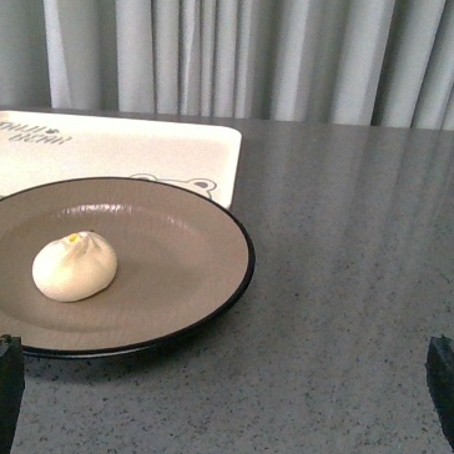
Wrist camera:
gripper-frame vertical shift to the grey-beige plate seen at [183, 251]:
down: 13 cm
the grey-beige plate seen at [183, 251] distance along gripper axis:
25 cm
